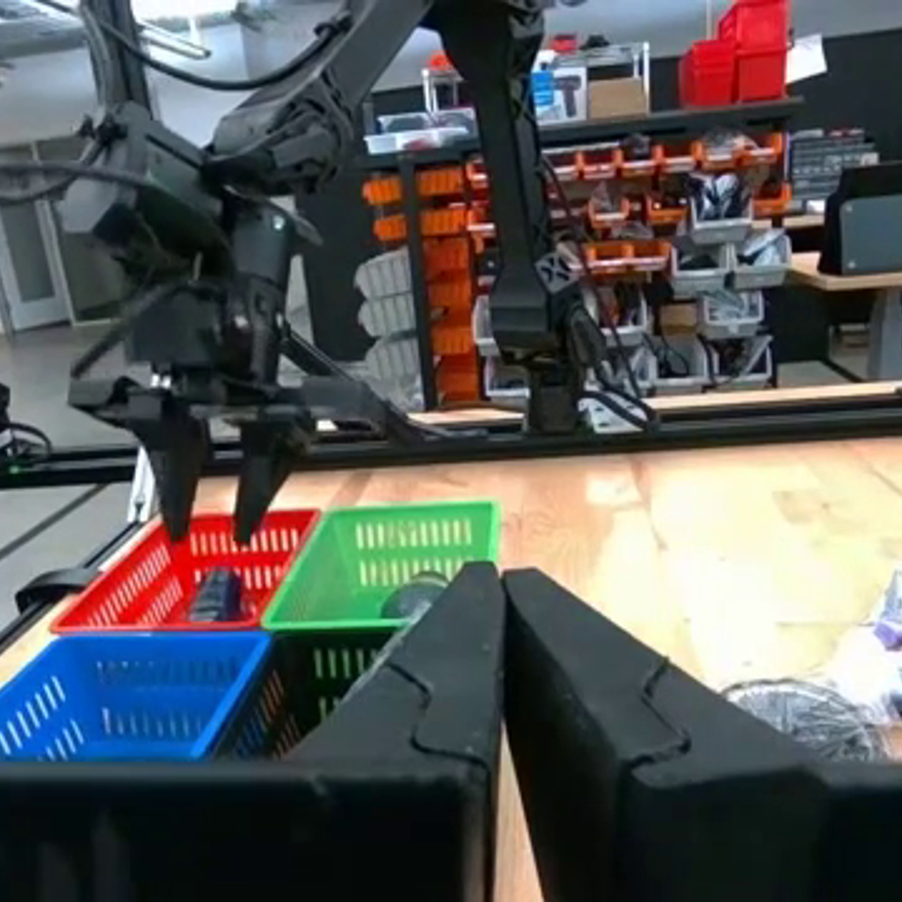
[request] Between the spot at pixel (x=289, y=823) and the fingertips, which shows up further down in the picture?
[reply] The spot at pixel (x=289, y=823).
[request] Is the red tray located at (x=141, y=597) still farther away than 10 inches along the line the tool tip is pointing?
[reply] Yes.
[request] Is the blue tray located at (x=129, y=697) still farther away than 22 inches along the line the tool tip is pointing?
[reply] No.
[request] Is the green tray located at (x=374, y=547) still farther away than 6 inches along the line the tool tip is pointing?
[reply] Yes.
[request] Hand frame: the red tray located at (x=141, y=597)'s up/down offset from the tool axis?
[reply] Down by 8.0 inches.
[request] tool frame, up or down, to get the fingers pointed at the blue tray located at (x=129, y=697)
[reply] Down.
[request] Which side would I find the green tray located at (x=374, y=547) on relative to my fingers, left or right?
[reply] Left.
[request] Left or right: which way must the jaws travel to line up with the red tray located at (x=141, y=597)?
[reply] Left.
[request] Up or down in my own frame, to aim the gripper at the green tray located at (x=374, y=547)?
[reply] Down.
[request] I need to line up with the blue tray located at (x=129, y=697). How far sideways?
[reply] Left by 6.1 inches.
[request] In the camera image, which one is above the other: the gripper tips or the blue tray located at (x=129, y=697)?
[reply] The gripper tips.
